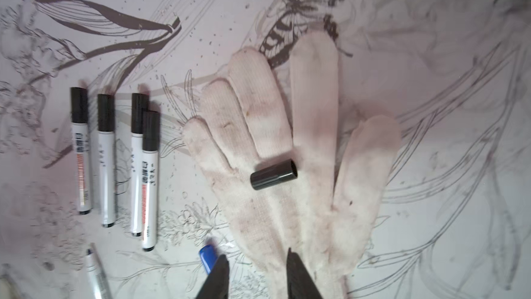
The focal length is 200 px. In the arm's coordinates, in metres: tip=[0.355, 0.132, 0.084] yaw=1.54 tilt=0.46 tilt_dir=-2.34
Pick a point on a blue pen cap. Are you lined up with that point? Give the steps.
Blue pen cap: at (208, 255)
Going straight down, the gripper lands at: (288, 206)
Offset right in the picture ≈ -0.076 m
Offset up in the picture ≈ -0.059 m
Picture right, in the arm's axes = (cos(yaw), sin(yaw)) = (cos(1.54), sin(1.54)) = (0.031, 1.000)
Picture up, in the arm's axes = (-sin(yaw), cos(yaw)) = (-1.000, 0.031)
Move = offset right × picture right + offset up × picture up = -0.076 × (0.031, 1.000) + (-0.059) × (-1.000, 0.031) = (0.057, -0.078) m
New position = tip + move = (0.355, 0.132) + (0.057, -0.078) = (0.412, 0.054) m
Distance to move = √(0.057² + (-0.078)²) = 0.097 m
Lined up (within 0.02 m)? 0.097 ≥ 0.02, so no
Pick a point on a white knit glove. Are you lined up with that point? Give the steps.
White knit glove: at (311, 216)
Going straight down, the gripper lands at: (288, 206)
Offset right in the picture ≈ 0.018 m
Offset up in the picture ≈ -0.004 m
Picture right, in the arm's axes = (cos(yaw), sin(yaw)) = (cos(1.54), sin(1.54)) = (0.031, 1.000)
Picture up, in the arm's axes = (-sin(yaw), cos(yaw)) = (-1.000, 0.031)
Move = offset right × picture right + offset up × picture up = 0.018 × (0.031, 1.000) + (-0.004) × (-1.000, 0.031) = (0.005, 0.018) m
New position = tip + move = (0.355, 0.132) + (0.005, 0.018) = (0.360, 0.150) m
Distance to move = √(0.005² + 0.018²) = 0.019 m
Lined up (within 0.02 m)? 0.019 < 0.02, so yes
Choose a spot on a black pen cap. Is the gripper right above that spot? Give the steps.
Black pen cap: at (150, 115)
Going straight down, the gripper lands at: (288, 206)
Offset right in the picture ≈ -0.128 m
Offset up in the picture ≈ 0.064 m
Picture right, in the arm's axes = (cos(yaw), sin(yaw)) = (cos(1.54), sin(1.54)) = (0.031, 1.000)
Picture up, in the arm's axes = (-sin(yaw), cos(yaw)) = (-1.000, 0.031)
Move = offset right × picture right + offset up × picture up = -0.128 × (0.031, 1.000) + 0.064 × (-1.000, 0.031) = (-0.068, -0.126) m
New position = tip + move = (0.355, 0.132) + (-0.068, -0.126) = (0.287, 0.006) m
Distance to move = √((-0.068)² + (-0.126)²) = 0.143 m
Lined up (within 0.02 m)? 0.143 ≥ 0.02, so no
